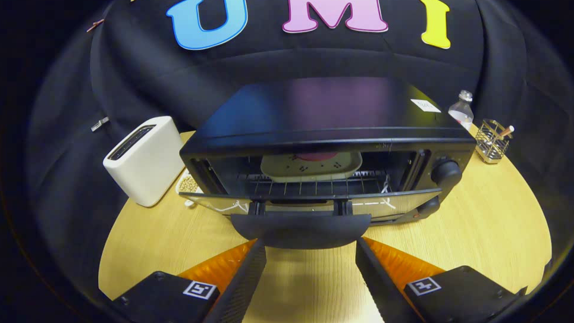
Q: From where this photo was taken, how far away is the spot at pixel (x=190, y=49)?
A: It's 56.7cm away.
Q: Which lies at the greater depth: the spot at pixel (x=413, y=140) or the spot at pixel (x=272, y=33)?
A: Looks like the spot at pixel (x=272, y=33).
Q: Tell me whether the spot at pixel (x=239, y=235) is closer to the camera than the spot at pixel (x=442, y=183). Yes or no?
A: No
Q: What is the depth value of the spot at pixel (x=385, y=291)?
A: Roughly 6.7cm from the viewpoint.
